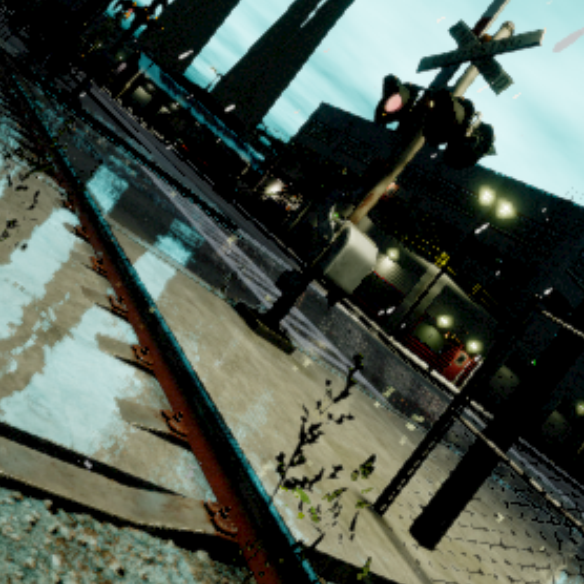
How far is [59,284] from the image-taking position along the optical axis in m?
4.72

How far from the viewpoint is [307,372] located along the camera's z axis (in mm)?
8579

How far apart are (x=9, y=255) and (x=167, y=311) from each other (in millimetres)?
1843

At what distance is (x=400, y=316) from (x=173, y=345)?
35.6 meters

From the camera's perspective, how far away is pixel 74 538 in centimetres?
258

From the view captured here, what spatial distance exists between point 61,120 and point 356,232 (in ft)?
38.7

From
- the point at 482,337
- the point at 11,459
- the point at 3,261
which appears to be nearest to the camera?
the point at 11,459

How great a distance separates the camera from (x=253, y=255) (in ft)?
76.6

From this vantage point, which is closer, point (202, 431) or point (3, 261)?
point (202, 431)

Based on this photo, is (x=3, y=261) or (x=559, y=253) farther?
(x=559, y=253)

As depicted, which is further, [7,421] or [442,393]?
[442,393]

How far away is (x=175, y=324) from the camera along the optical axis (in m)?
5.98

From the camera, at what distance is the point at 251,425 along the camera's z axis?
16.4ft

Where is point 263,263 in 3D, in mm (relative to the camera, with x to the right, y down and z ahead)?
(-874, -1106, 23383)

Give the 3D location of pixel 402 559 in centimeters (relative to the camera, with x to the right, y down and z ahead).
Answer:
(77, 177, 475)

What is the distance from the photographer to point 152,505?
3020mm

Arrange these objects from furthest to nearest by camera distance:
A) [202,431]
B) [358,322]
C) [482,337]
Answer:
[482,337] → [358,322] → [202,431]

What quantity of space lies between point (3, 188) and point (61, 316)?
7.34ft

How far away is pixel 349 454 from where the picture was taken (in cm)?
634

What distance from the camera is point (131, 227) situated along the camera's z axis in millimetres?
10552

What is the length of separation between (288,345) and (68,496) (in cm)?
601

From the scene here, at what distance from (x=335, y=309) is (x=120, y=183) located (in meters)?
16.1

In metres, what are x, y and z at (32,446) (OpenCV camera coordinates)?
(-1.00, 0.58, 2.88)
